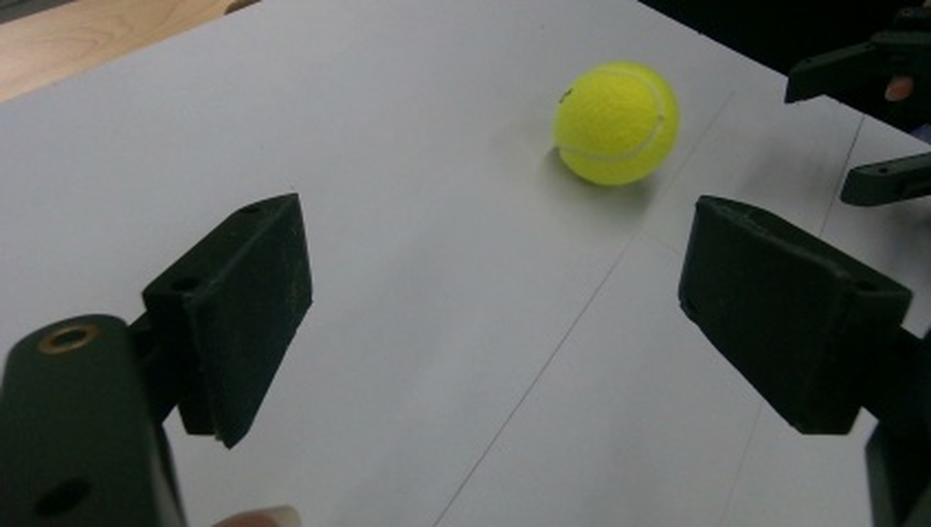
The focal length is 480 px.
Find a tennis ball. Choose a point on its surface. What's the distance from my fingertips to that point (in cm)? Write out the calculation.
Where the fingertips would meet: pixel (486, 243), depth ≈ 10.8 cm
Tennis ball: pixel (615, 126), depth ≈ 23.9 cm
Forward = object depth - fingertip depth = 23.9 - 10.8 = 13.1 cm
Right of the fingertips ≈ 7.1 cm
Down from the fingertips ≈ -6.5 cm
Distance = √(forward² + right² + down²) = √(13.1² + 7.1² + (-6.5)²) = 16.3 cm
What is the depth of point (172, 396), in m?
0.071
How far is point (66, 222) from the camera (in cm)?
21.4
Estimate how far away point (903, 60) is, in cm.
25.3
